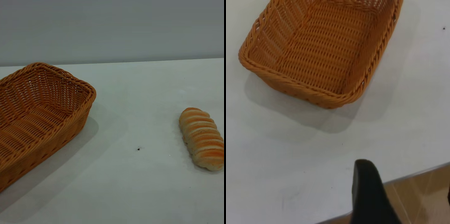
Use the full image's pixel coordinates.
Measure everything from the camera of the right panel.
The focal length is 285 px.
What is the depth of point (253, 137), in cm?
48.0
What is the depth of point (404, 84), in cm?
51.5
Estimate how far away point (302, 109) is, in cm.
50.1
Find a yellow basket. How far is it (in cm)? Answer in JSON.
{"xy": [322, 52], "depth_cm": 53.9}
